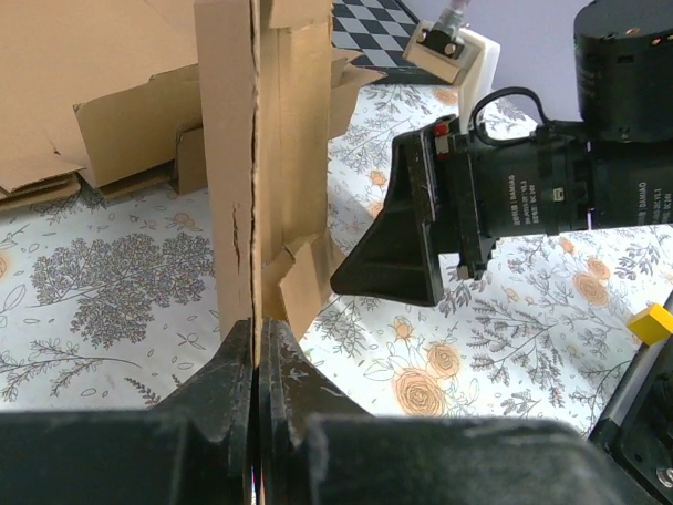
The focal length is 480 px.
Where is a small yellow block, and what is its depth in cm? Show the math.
Pixel: (654, 323)
Edge pixels: (641, 338), (665, 309)
Span in pixels = √((665 - 641)² + (338 - 309)²) = 38 px
True span ≈ 3.5 cm
Depth = focal length · true span / span in pixels = 480 · 3.5 / 38 = 44.2 cm
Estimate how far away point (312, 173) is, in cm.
30.5
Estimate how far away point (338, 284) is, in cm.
32.8
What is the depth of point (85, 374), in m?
0.283
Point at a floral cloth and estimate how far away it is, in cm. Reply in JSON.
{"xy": [39, 307], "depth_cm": 29.9}
